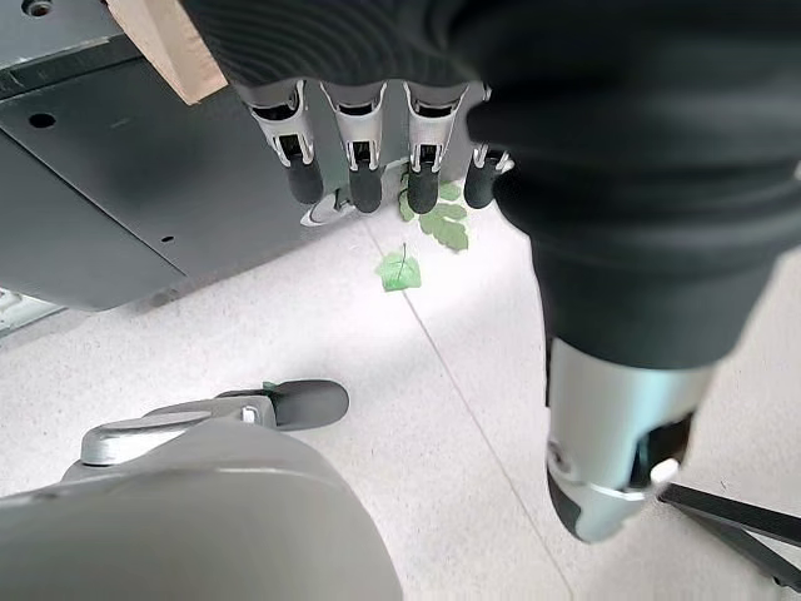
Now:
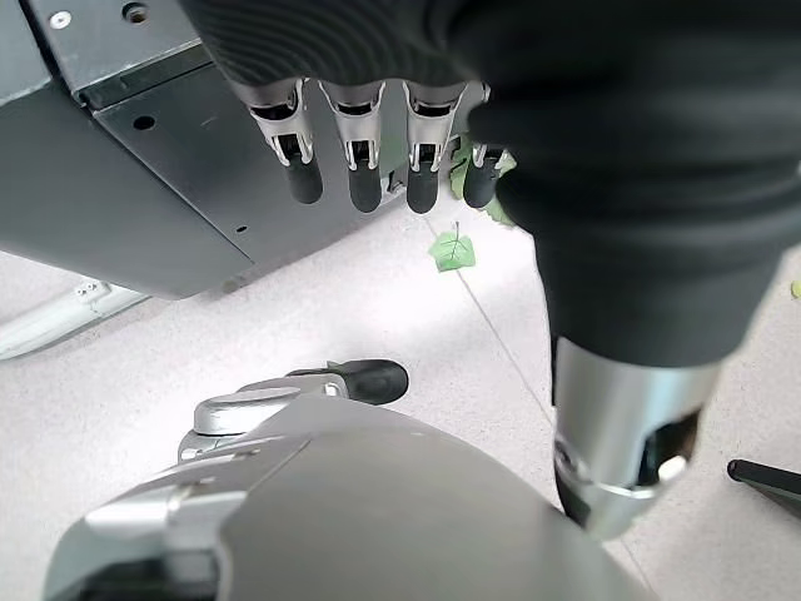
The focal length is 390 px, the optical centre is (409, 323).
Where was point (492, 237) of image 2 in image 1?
[438, 259]
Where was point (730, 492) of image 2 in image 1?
[657, 514]
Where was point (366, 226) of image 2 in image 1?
[311, 242]
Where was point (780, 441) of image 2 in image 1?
[702, 463]
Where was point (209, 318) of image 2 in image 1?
[133, 332]
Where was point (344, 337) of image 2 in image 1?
[283, 356]
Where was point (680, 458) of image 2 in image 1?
on the gripper
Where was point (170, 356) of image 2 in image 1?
[86, 372]
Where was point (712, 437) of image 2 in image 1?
hidden
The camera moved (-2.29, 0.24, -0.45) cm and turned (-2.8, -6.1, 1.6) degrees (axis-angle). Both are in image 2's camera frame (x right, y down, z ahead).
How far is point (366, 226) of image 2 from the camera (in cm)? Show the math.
In image 1: (311, 242)
Lens distortion: small
With the camera's turn undone = (311, 242) rotated by (2.8, 6.1, -1.6) degrees = (351, 226)
Parallax in x = 351 - 366 = -15 px
Pixels from centre = 351 - 409 = -58 px
Depth = (focal length × move right - pixels from centre × move ahead) / parallax = (390 × (-2.29) - (-58) × (-0.45)) / (-15) = (-893.1 - 26.1) / (-15) = -919.2 / (-15) = 61.3 cm
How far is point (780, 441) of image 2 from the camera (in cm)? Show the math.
In image 1: (702, 463)
Lens distortion: small
With the camera's turn undone = (702, 463) rotated by (2.8, 6.1, -1.6) degrees = (771, 444)
Parallax in x = 771 - 780 = -9 px, too small to triangulate
Depth by eye ≈ 60.1 cm
